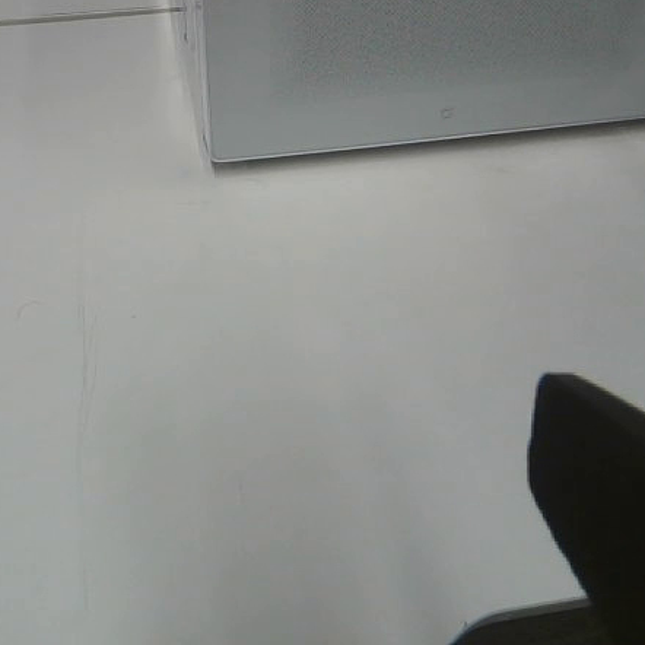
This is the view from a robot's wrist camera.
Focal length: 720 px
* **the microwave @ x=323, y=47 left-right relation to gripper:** right
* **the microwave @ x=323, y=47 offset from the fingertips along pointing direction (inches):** 14.7
